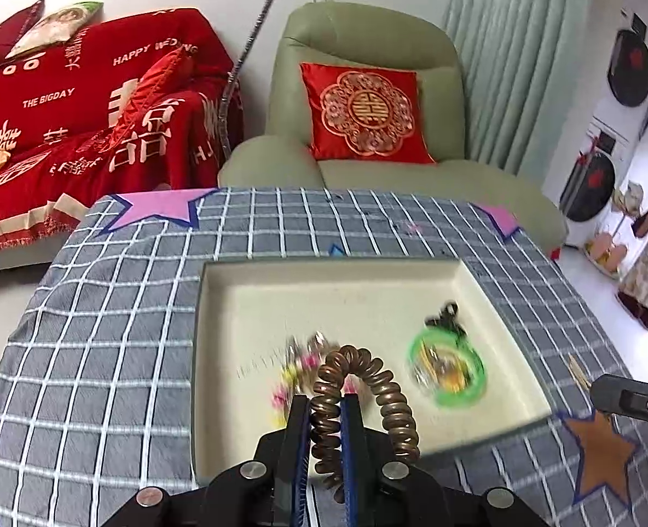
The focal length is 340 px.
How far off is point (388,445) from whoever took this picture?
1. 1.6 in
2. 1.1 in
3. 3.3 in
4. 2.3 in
3.
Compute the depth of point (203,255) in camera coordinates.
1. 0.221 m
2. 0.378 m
2.
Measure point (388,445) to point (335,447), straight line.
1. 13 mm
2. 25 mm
2.
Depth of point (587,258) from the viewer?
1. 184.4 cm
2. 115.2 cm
1.
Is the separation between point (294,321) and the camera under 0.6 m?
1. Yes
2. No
1.
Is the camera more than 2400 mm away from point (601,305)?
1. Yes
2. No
2.
